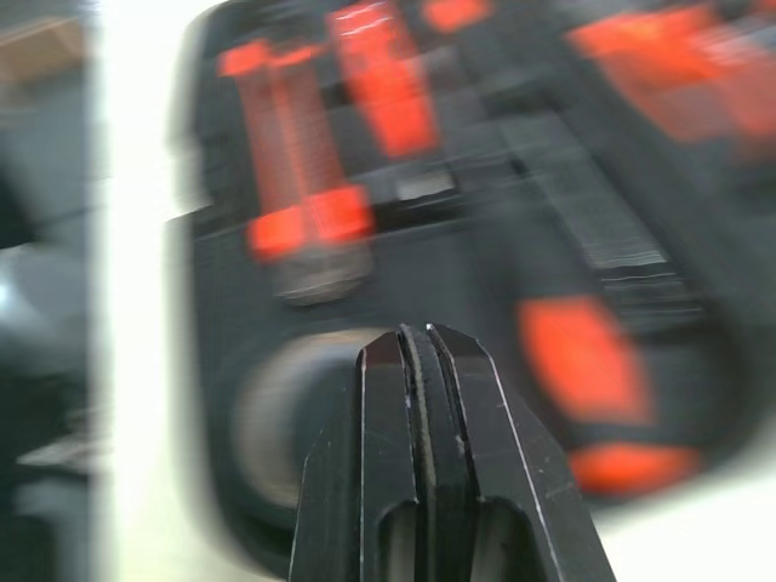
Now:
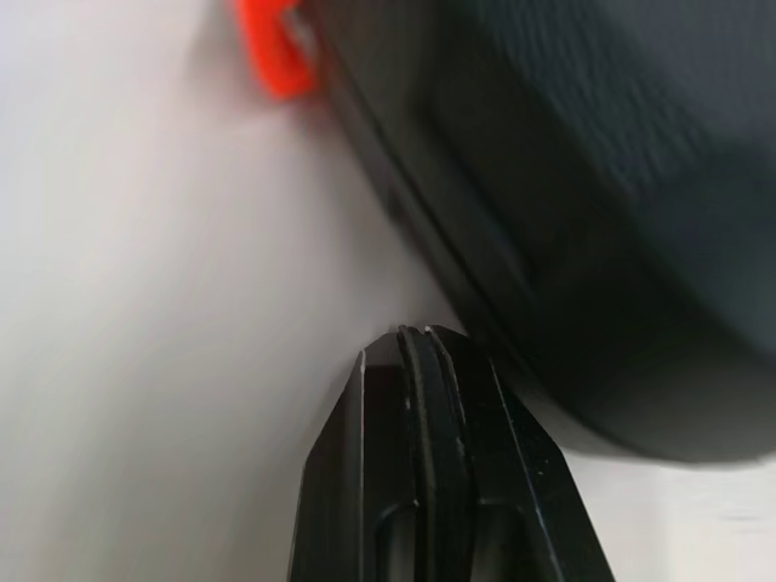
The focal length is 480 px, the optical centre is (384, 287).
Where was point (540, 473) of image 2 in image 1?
on the gripper
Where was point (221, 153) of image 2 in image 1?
hidden
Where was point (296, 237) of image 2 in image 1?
hidden
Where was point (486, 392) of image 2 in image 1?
on the gripper
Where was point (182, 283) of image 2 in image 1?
hidden
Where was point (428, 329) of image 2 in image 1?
on the gripper
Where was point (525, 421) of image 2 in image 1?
on the gripper
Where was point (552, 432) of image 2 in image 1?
on the gripper
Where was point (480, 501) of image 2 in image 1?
on the gripper
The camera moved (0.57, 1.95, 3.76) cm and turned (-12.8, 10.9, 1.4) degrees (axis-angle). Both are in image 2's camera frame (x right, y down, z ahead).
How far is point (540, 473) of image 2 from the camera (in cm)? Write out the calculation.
Match in image 1: it moves with the camera, so can't triangulate
Estimated depth ≈ 5.8 cm
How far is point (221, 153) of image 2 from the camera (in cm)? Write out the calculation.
Match in image 1: hidden, so can't triangulate
Estimated depth ≈ 11.5 cm
